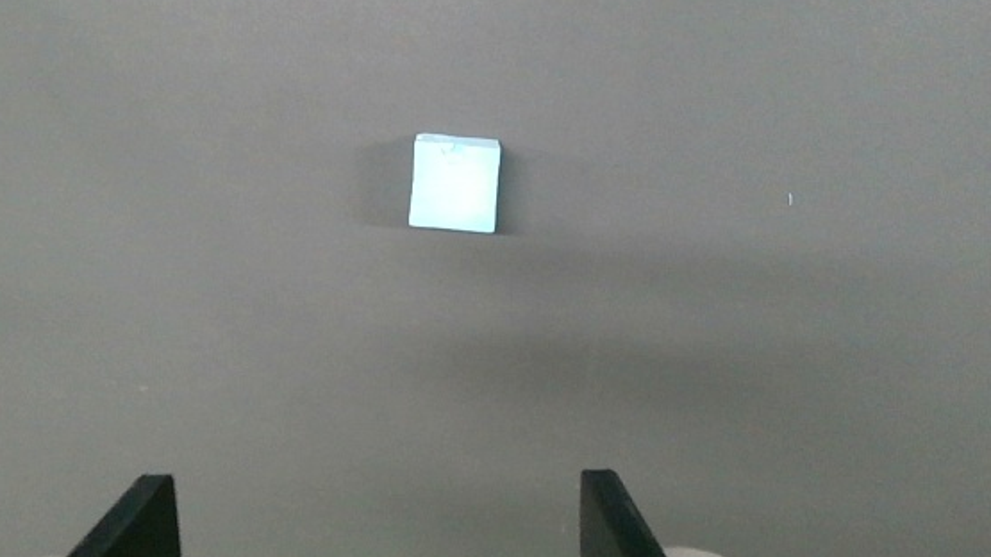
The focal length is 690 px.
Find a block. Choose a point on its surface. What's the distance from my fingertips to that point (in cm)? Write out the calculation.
Where the fingertips would meet: pixel (381, 517), depth ~ 16.4 cm
Block: pixel (458, 168), depth ~ 46.8 cm
Forward = object depth - fingertip depth = 46.8 - 16.4 = 30.4 cm
Right of the fingertips ~ 3.2 cm
Down from the fingertips ~ -12.1 cm
Total distance = sqrt(forward**2 + right**2 + down**2) = sqrt(30.4**2 + 3.2**2 + (-12.1)**2) = 32.9 cm
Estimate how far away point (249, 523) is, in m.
0.621
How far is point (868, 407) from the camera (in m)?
0.560
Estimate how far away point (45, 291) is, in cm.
57.3
